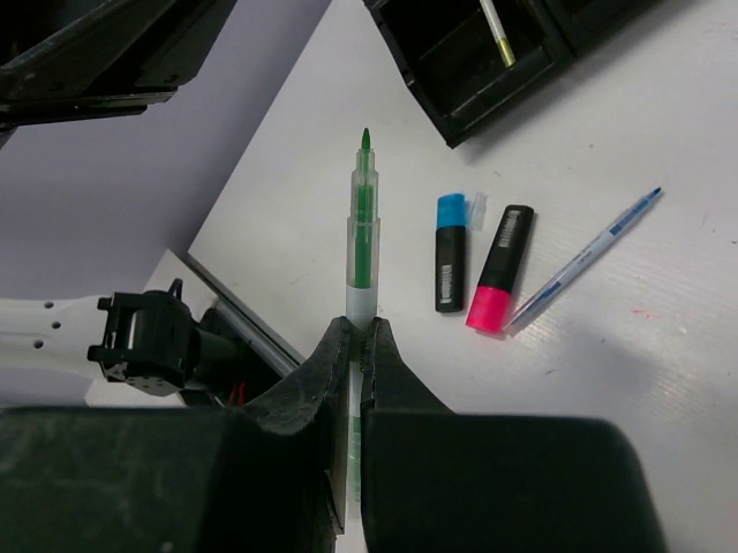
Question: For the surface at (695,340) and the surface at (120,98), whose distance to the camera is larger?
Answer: The surface at (695,340).

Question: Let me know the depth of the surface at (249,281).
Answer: 56.1 cm.

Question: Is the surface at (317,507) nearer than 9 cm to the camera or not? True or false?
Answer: True.

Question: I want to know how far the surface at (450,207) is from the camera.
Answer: 39.4 cm.

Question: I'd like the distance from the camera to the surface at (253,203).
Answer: 62.1 cm.

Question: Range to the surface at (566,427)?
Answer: 3.3 cm.

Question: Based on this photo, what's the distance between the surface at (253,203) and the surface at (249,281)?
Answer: 12.3 cm.

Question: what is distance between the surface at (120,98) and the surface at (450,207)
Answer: 29.2 cm.

